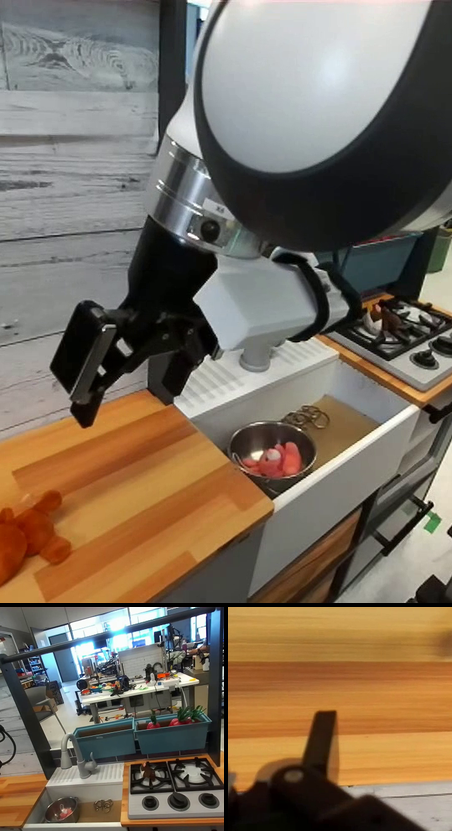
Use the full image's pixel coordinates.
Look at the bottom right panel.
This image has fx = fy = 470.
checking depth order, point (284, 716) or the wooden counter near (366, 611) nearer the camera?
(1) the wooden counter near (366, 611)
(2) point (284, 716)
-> 1
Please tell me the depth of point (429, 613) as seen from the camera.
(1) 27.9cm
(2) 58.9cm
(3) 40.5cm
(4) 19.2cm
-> 1
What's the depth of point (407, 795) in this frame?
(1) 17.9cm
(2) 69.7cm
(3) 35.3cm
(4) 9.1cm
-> 3
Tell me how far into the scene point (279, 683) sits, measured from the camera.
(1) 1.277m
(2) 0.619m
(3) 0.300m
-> 3
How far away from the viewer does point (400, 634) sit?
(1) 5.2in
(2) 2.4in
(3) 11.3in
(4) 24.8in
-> 3
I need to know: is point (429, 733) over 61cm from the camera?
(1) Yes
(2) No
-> 2
